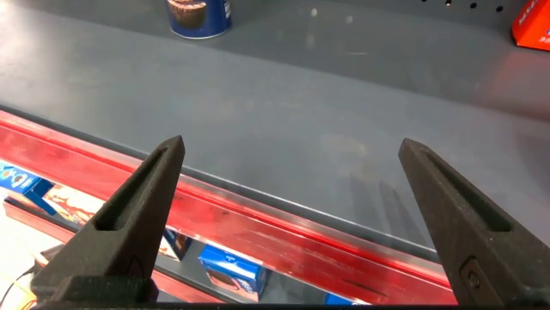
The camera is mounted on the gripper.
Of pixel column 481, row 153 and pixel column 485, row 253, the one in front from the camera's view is pixel column 485, row 253.
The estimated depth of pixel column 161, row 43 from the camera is 262mm.
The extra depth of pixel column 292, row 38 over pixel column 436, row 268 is 128mm.
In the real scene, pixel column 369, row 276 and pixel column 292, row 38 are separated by 215mm, point to point.
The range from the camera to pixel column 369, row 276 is 153mm.
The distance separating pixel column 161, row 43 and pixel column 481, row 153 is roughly 273mm.
